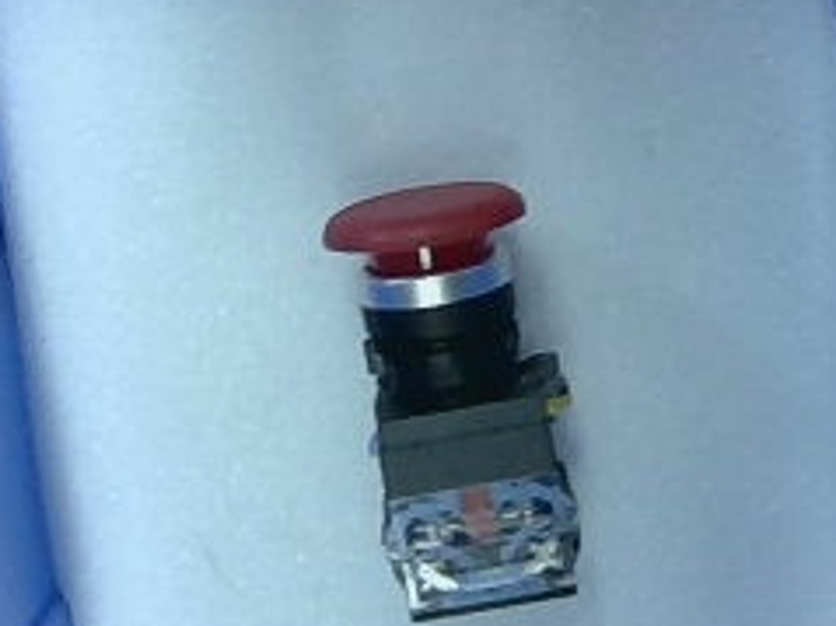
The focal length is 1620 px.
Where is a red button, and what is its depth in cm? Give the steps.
Position in the image: (428, 229)
Edges: (323, 239), (518, 220)
Apparent size = √((518 - 323)² + (239 - 220)²) = 196 px
Actual size ≈ 3.6 cm
Depth = focal length · actual size / apparent size = 1620 · 3.6 / 196 = 29.8 cm
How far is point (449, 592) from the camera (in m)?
0.303
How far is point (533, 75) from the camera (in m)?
0.320
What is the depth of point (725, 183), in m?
0.321
